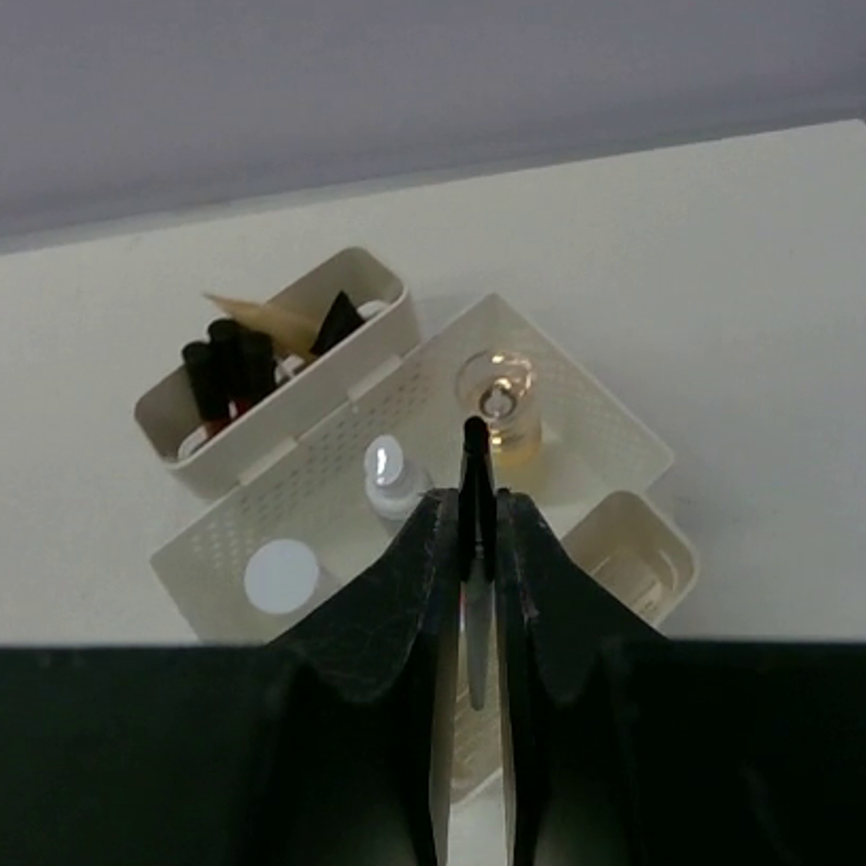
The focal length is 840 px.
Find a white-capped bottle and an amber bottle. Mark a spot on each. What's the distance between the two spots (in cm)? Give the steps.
White-capped bottle: pixel (283, 572), depth: about 32.4 cm
Amber bottle: pixel (499, 402), depth: about 36.1 cm
Difference across the image: about 10.7 cm
Depth difference = 36.1 - 32.4 = 3.7 cm
Distance = sqrt(difference across the image^2 + depth difference^2) = sqrt(10.7^2 + 3.7^2) = 11.3 cm
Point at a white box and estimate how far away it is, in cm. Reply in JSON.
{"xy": [612, 408], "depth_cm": 37.1}
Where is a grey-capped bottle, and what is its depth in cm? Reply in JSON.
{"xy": [385, 465], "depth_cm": 35.0}
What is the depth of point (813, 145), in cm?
54.1
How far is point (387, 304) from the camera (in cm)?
37.6
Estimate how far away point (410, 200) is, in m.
0.548
